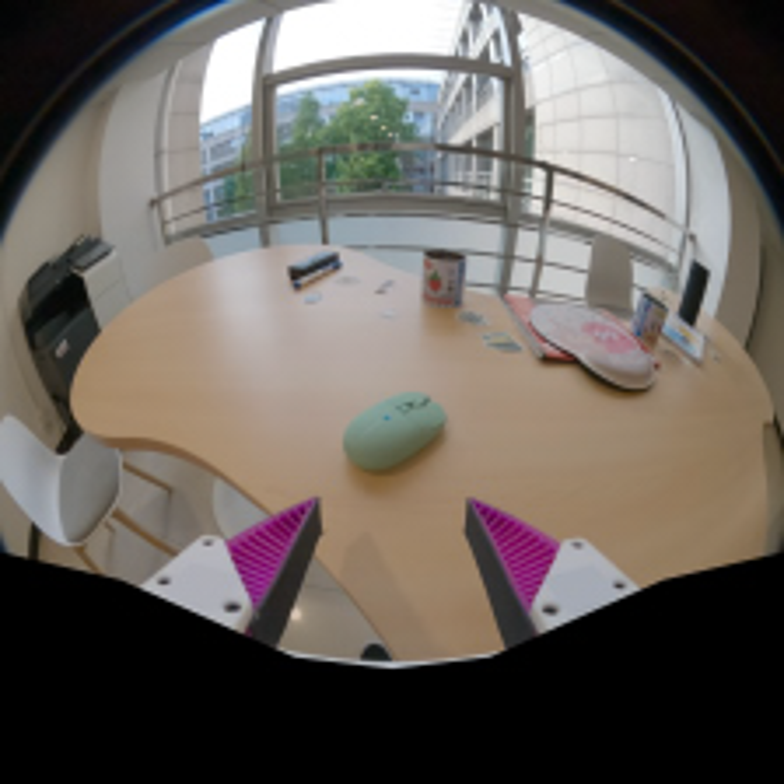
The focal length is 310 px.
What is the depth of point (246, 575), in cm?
8.1
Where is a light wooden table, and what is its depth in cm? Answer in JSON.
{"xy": [246, 369], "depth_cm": 36.7}
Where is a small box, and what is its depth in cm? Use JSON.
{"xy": [442, 274], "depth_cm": 45.2}
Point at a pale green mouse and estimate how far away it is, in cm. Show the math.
Pixel: (397, 428)
Edges: (382, 405), (408, 458)
Size in pixels = sqrt((408 - 382)**2 + (458 - 405)**2) = 59 px
True size ~ 5.1 cm
Depth = focal length * true size / size in pixels = 310 * 5.1 / 59 = 26.8 cm
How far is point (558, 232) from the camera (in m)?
1.483
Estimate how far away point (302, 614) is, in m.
0.793
